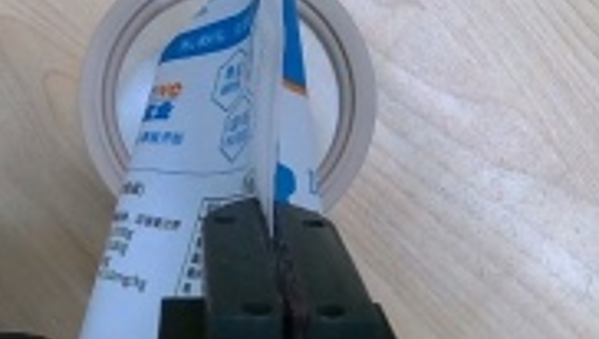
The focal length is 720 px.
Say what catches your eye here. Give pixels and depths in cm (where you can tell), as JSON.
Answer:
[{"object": "round beige jar", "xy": [106, 57], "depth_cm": 18.6}, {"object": "pouch", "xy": [232, 110]}]

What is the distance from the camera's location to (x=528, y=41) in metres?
0.306

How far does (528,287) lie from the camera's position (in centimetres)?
29.9

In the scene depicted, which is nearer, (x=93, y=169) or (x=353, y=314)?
(x=353, y=314)

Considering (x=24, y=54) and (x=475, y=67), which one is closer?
(x=24, y=54)

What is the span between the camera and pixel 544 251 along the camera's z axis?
0.988ft

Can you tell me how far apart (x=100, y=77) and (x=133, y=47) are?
0.041ft

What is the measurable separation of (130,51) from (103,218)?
10.2 centimetres

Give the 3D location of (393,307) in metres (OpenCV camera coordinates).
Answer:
(0.036, 0.055, 0.289)

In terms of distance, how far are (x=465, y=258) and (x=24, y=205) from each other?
0.176 meters

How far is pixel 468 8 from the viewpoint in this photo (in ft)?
0.994

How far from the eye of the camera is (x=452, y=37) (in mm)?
301

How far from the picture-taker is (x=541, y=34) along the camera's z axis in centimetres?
30.7

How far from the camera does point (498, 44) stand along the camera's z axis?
0.997ft

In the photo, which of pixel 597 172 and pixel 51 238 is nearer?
pixel 51 238

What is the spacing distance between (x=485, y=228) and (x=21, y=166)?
0.186 meters

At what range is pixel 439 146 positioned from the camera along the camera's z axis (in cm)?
29.7

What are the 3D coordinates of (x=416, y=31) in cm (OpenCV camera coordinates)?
(4.5, -5.4, 29.9)
